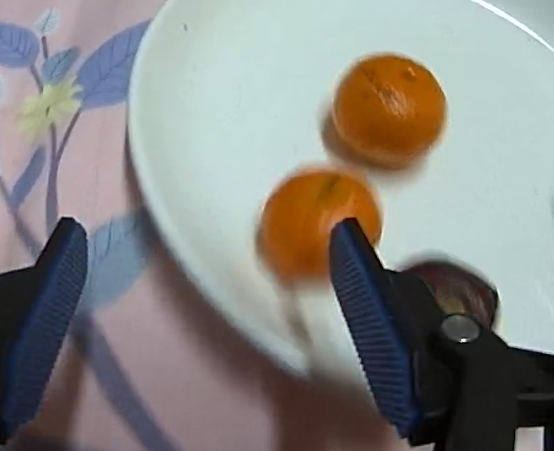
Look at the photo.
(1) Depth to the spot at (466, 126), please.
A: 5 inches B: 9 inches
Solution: B: 9 inches
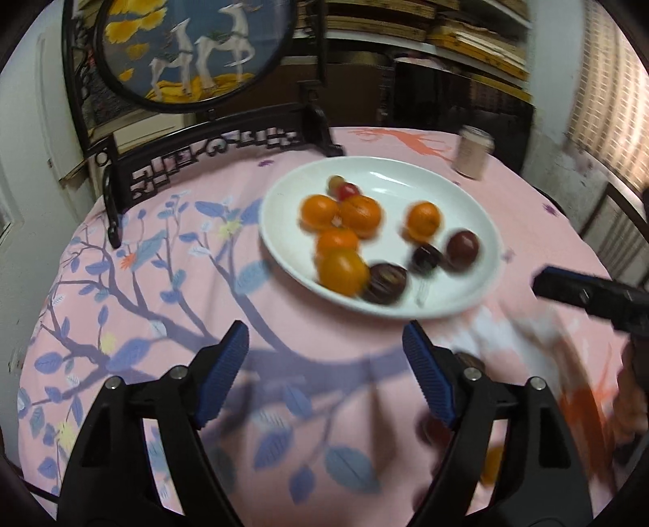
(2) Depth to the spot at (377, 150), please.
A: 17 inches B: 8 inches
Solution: A: 17 inches
